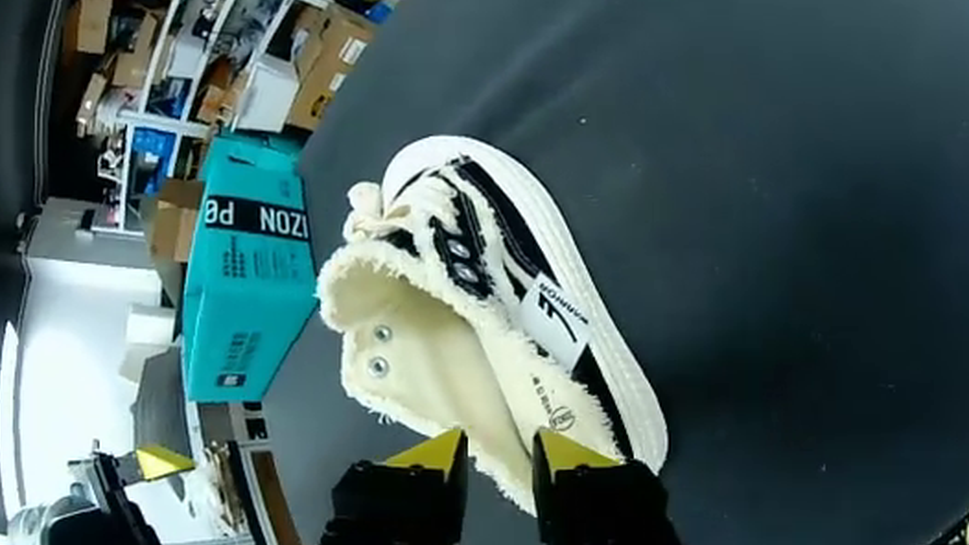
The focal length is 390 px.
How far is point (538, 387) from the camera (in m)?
0.142
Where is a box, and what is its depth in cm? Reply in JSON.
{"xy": [179, 197], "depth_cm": 152.1}
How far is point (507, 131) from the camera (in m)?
0.261
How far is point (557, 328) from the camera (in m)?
0.158
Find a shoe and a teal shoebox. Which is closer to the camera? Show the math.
Shoe: at (457, 293), depth ≈ 13.3 cm
Teal shoebox: at (249, 302), depth ≈ 37.3 cm
Comparison: 13.3 < 37.3
Answer: shoe
